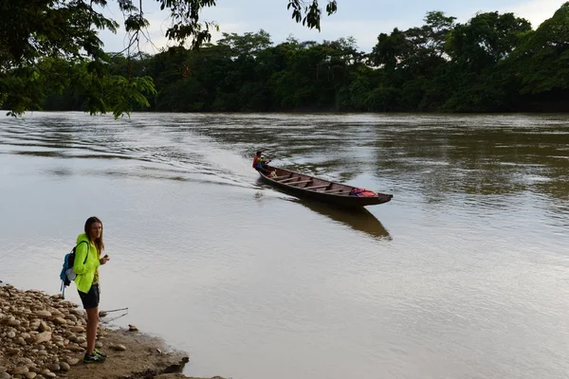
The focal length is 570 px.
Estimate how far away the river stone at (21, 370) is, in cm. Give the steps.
Endpoints: (11, 371), (29, 369)
True size ≈ 16.3 cm
Size in the image = √((29 − 11)² + (371 − 369)²) = 18 px
Depth = focal length × true size / size in the image = 570 × 16.3 / 18 = 516.2 cm
